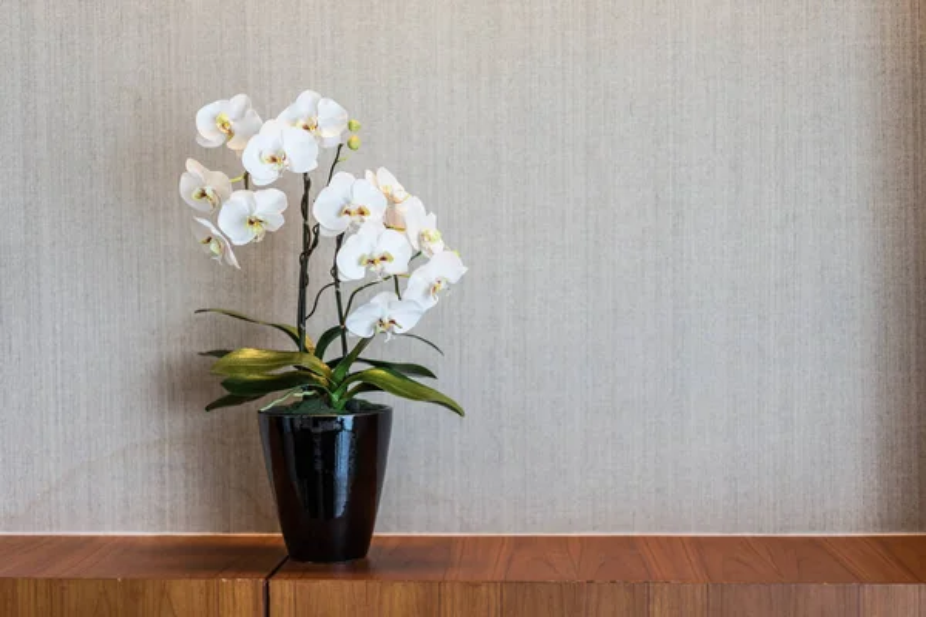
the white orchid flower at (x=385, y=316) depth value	170 centimeters
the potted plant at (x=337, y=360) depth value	178 centimeters
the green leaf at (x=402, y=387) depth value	173 centimeters
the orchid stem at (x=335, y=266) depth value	173 centimeters
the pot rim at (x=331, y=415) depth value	171 centimeters
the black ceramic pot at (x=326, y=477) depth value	172 centimeters
